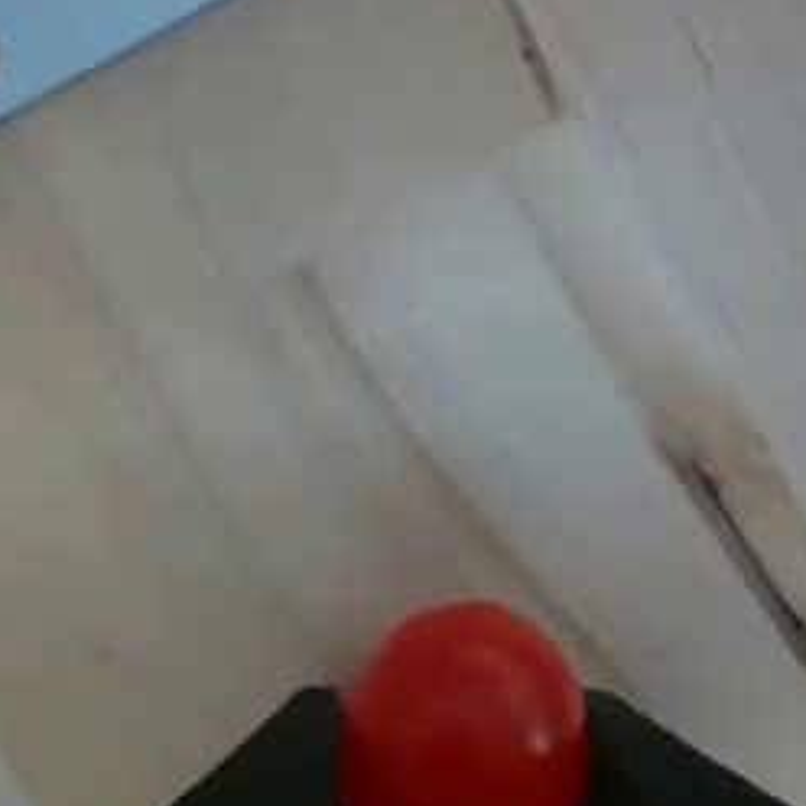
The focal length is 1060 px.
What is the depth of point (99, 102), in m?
0.112
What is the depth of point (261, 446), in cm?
11.2
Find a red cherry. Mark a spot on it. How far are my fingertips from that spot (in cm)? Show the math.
Where the fingertips would meet: pixel (463, 730), depth ≈ 10.9 cm
Red cherry: pixel (466, 700), depth ≈ 9.1 cm
Ahead = object depth - fingertip depth = 9.1 - 10.9 = -1.8 cm
Right of the fingertips ≈ -0.2 cm
Down from the fingertips ≈ -0.6 cm
Distance = √(ahead² + right² + down²) = √((-1.8)² + (-0.2)² + (-0.6)²) = 1.9 cm
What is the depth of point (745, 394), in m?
0.114
